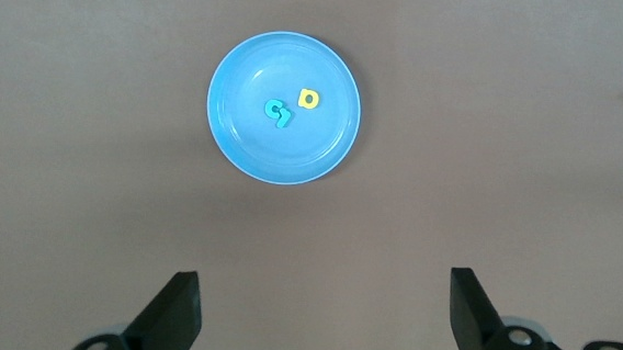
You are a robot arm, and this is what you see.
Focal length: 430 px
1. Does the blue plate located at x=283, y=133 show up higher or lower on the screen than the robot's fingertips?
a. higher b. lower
a. higher
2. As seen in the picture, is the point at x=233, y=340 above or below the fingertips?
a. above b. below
b. below
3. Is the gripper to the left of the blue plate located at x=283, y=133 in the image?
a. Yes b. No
b. No
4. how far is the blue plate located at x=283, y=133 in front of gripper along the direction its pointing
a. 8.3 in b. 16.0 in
b. 16.0 in
